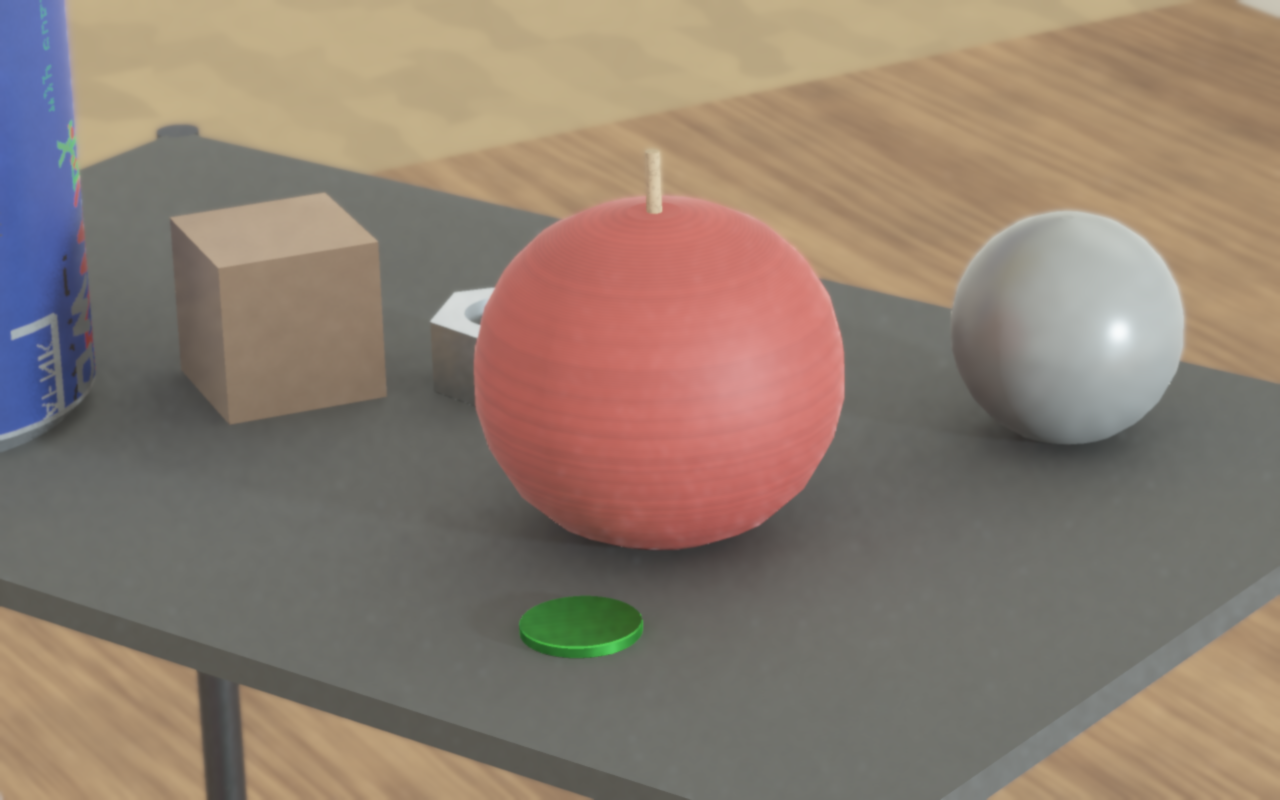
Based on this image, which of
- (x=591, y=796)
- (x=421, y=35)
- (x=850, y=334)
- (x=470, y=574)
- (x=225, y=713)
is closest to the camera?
(x=591, y=796)

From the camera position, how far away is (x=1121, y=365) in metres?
0.723

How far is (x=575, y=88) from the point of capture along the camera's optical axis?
4.649m

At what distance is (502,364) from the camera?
0.689 metres

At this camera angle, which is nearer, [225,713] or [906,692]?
[906,692]

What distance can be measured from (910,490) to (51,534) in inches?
5.65

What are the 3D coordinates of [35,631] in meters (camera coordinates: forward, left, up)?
(1.287, 0.179, -0.069)

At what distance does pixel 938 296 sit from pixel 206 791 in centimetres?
59.9

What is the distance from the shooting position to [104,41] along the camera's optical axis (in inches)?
191.32

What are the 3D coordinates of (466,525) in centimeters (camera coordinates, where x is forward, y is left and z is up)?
(72.0, 2.9, -2.1)

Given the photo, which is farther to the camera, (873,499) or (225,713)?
(225,713)

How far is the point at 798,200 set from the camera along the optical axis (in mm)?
1623

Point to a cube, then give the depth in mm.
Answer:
(278, 307), 760 mm

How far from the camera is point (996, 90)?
173.9cm

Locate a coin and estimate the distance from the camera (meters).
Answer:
(581, 627), 0.677 meters

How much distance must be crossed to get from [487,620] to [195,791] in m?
0.517

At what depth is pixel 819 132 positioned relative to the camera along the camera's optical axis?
5.565 feet

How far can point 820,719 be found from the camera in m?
0.649

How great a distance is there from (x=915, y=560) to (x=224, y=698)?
298 millimetres
